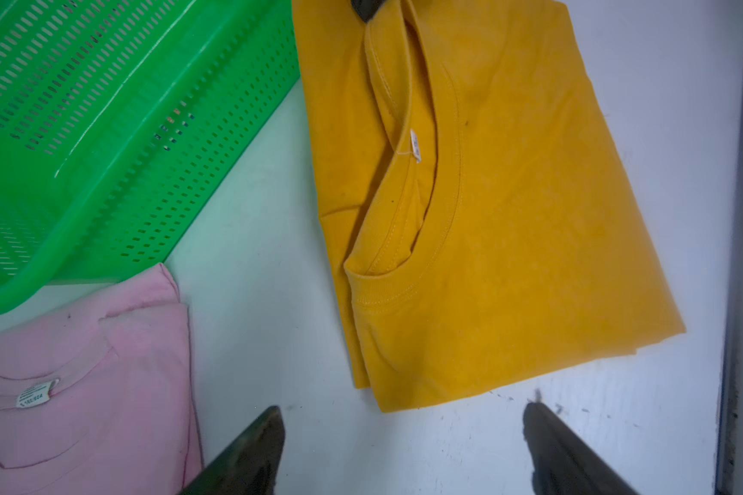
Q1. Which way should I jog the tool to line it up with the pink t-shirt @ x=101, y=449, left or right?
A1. Left

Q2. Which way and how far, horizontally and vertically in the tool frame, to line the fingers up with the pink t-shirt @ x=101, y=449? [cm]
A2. Left: 24.0 cm / down: 14.2 cm

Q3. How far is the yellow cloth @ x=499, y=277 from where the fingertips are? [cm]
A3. 12.5 cm

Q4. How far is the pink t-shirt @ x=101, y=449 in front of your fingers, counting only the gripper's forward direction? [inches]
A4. 2.9 in

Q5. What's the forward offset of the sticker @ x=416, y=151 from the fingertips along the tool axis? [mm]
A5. 115 mm

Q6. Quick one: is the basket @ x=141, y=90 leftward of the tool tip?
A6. Yes

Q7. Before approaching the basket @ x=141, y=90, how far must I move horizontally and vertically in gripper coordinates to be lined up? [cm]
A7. Left: 17.8 cm / up: 9.3 cm

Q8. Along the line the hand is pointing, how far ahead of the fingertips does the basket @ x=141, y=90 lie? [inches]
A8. 6.1 in

